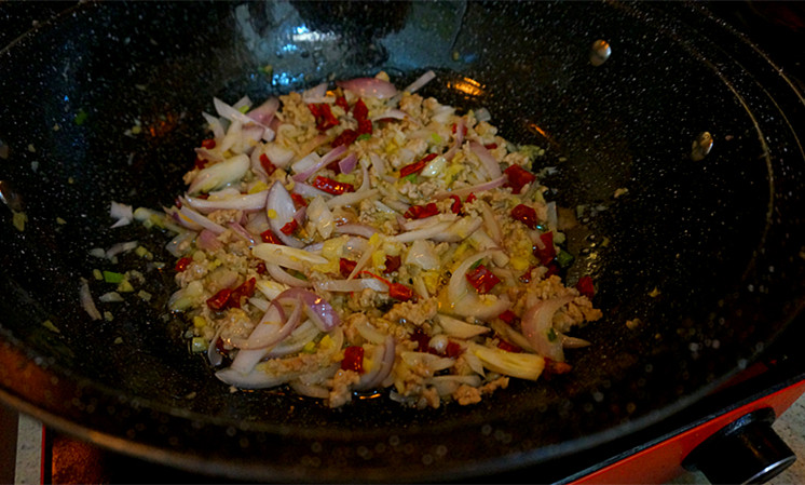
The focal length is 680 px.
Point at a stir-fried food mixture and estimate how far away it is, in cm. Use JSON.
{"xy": [371, 251], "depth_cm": 32.0}
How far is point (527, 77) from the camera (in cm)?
39.3
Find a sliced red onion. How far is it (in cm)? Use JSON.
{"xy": [229, 202], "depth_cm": 34.3}
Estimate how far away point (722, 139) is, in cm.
30.6
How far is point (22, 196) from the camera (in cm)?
30.5
